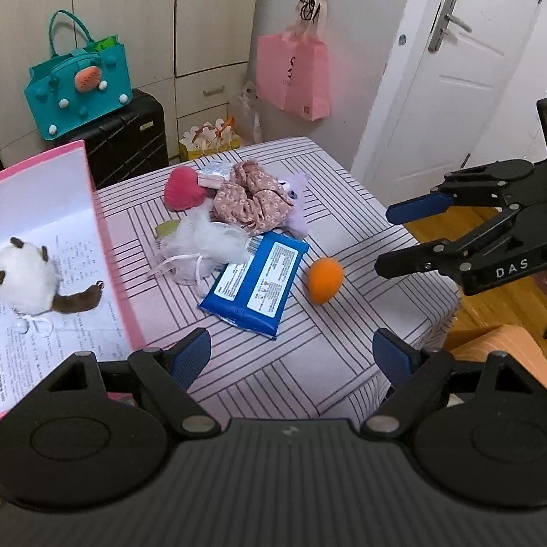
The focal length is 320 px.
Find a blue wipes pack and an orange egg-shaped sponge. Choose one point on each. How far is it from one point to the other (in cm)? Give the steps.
Blue wipes pack: at (258, 283), depth ≈ 33.0 cm
Orange egg-shaped sponge: at (324, 281), depth ≈ 33.2 cm
Gap in the image plane ≈ 7.0 cm
Depth gap = 33.2 − 33.0 = 0.2 cm
Total distance = √(gap in the image plane² + depth gap²) = √(7.0² + 0.2²) = 7.0 cm
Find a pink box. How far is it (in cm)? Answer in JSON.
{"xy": [67, 245], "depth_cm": 32.6}
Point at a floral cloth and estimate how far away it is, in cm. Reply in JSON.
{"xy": [249, 202], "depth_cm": 35.0}
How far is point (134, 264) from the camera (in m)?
0.335
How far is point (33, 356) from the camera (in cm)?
23.8
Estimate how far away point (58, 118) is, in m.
0.613
